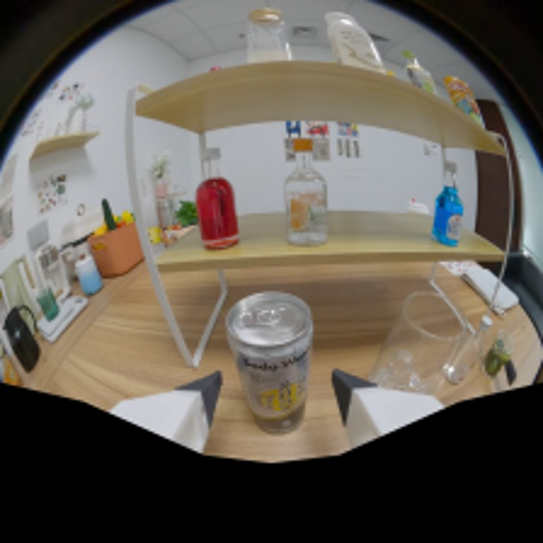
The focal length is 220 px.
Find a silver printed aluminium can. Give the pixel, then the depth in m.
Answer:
(270, 362), 0.112 m

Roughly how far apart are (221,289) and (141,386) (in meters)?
0.253

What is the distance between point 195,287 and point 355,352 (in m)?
0.364

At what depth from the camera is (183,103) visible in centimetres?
14.1

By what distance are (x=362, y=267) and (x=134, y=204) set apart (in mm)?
489

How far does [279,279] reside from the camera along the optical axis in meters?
0.470

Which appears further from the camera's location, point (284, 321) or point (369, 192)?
point (369, 192)

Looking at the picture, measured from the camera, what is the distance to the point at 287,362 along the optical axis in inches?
4.50

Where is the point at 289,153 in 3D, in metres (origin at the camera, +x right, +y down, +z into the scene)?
(0.162, -1.071, 1.686)

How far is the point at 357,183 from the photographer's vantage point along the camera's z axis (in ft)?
5.767

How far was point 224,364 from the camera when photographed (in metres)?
0.264

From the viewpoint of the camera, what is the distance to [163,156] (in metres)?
1.080

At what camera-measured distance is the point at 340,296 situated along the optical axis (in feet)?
1.280

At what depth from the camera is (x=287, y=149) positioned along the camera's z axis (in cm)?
166.9

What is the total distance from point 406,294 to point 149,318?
1.702 ft

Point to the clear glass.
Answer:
(425,345)

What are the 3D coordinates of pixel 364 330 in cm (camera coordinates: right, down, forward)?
(14.5, 9.1, 30.0)

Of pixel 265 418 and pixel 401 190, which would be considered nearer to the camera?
pixel 265 418

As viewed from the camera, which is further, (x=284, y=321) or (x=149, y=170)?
(x=149, y=170)
